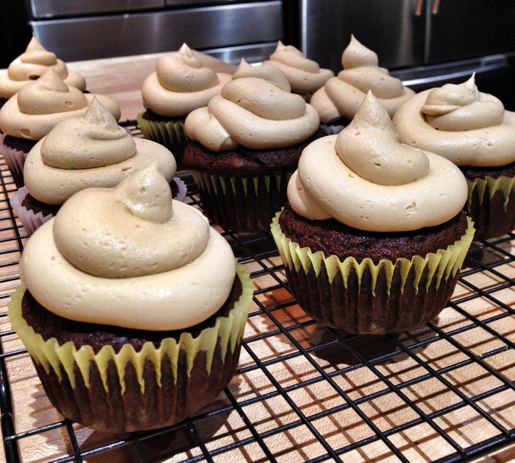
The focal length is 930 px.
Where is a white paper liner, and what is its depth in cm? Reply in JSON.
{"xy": [27, 213], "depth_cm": 36.9}
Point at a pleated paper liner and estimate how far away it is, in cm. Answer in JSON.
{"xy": [137, 372], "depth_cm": 27.8}
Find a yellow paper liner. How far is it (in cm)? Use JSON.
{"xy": [127, 352], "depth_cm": 27.2}
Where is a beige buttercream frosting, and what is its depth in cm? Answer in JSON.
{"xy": [129, 258], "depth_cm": 27.1}
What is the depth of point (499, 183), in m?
0.382
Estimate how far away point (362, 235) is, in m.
0.326
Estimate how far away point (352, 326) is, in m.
0.341
